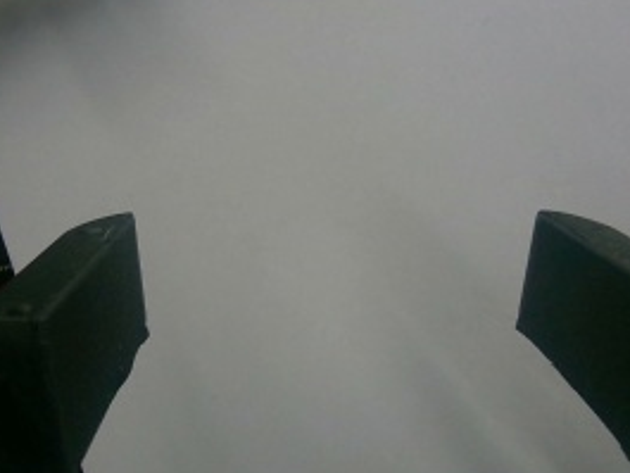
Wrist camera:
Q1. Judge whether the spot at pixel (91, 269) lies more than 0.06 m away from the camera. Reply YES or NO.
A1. YES.

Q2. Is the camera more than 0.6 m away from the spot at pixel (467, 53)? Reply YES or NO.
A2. NO.

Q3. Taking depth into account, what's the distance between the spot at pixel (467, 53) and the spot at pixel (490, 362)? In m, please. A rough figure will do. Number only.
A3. 0.14

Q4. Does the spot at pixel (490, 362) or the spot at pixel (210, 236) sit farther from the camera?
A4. spot at pixel (210, 236)

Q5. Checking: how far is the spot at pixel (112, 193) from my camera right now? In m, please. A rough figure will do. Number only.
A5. 0.25

